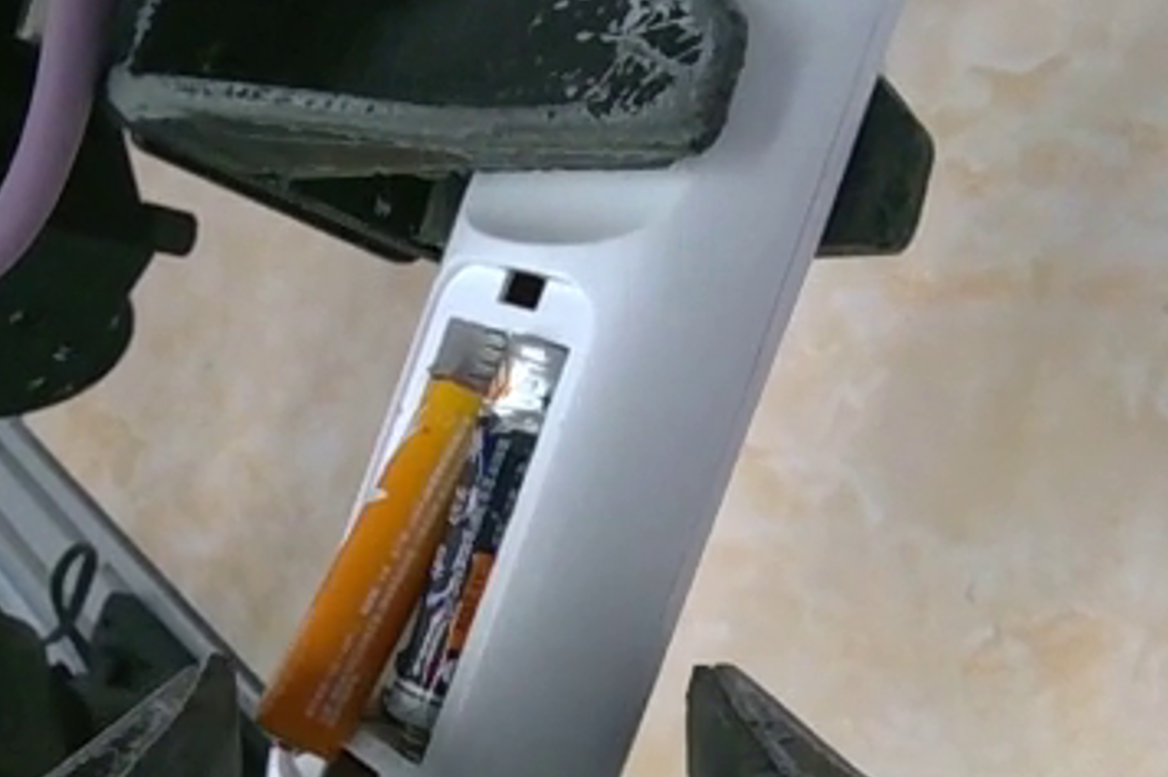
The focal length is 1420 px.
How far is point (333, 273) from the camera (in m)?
0.588
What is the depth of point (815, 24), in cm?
13.6
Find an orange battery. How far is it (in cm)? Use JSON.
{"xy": [329, 677], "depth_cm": 14.9}
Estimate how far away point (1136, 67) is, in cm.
36.3
